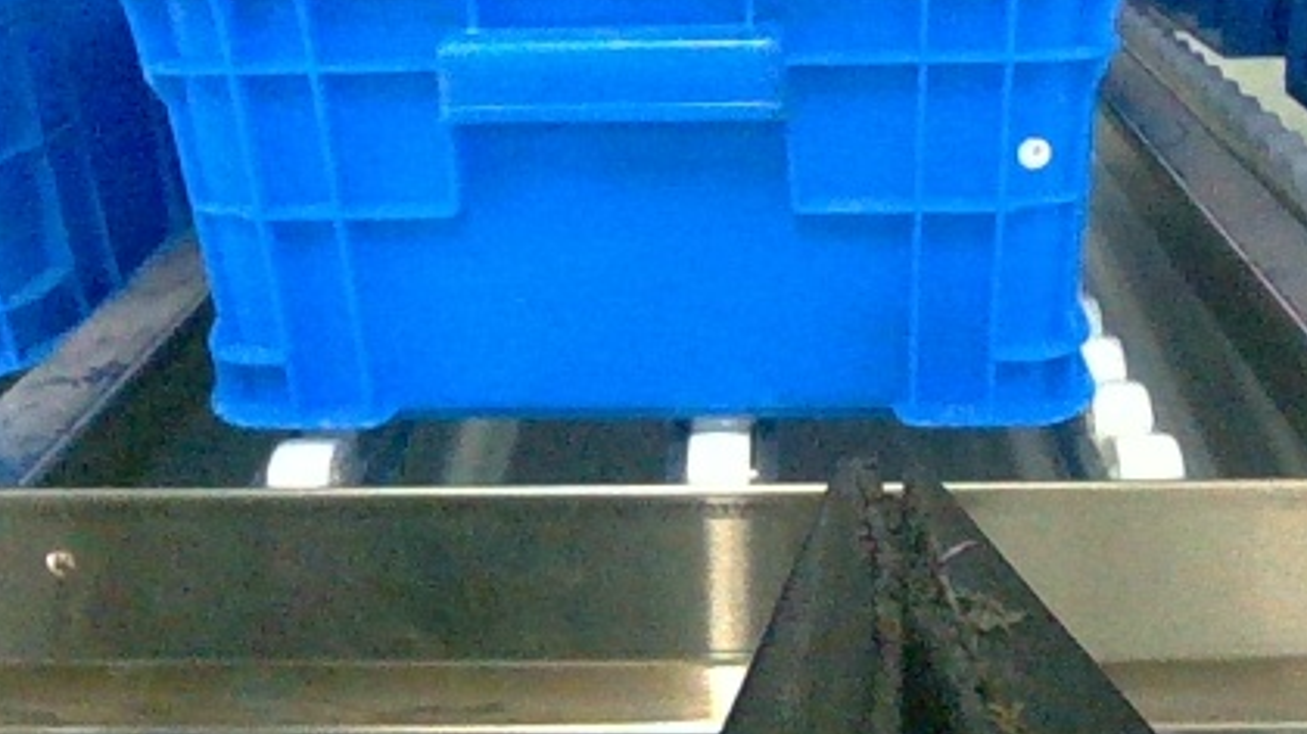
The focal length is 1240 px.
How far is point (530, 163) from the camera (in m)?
0.395
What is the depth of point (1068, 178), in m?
0.401
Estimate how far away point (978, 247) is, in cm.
40.5
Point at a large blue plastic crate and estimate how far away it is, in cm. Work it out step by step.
Pixel: (642, 94)
Opposite edges: (175, 130), (1090, 130)
Apparent size = 1090 - 175 = 915 px
Actual size ≈ 29.6 cm
Depth = focal length * actual size / apparent size = 1240 * 29.6 / 915 = 40.1 cm
